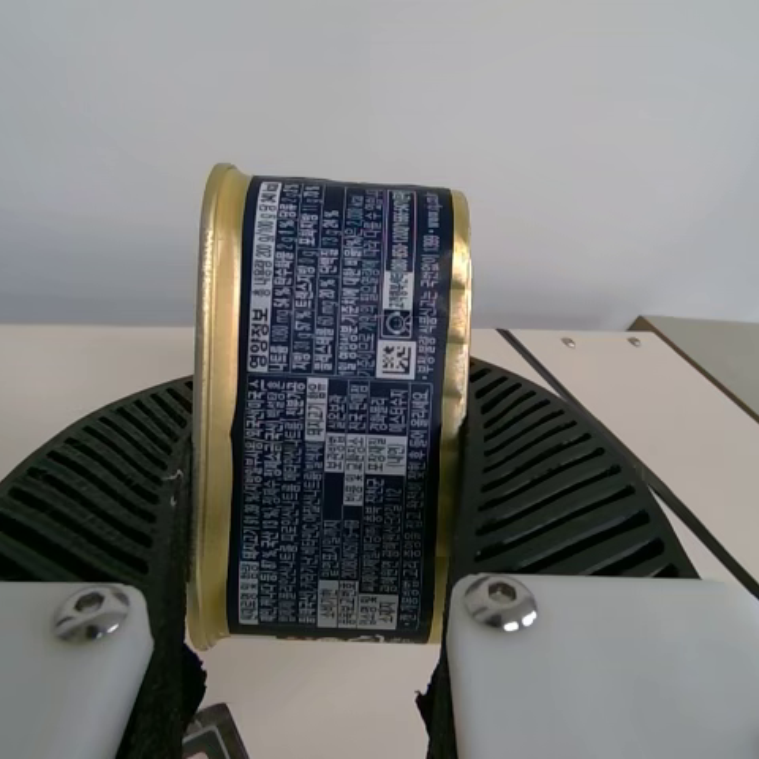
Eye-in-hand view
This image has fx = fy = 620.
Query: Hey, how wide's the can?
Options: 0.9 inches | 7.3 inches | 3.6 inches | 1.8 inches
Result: 1.8 inches
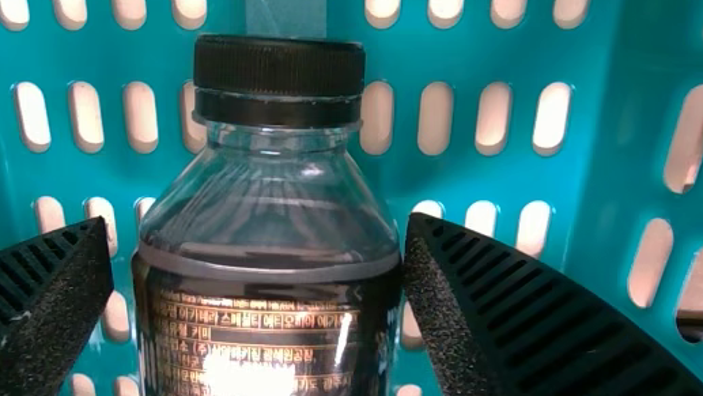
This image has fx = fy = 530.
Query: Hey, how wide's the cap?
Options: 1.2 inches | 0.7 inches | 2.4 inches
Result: 0.7 inches
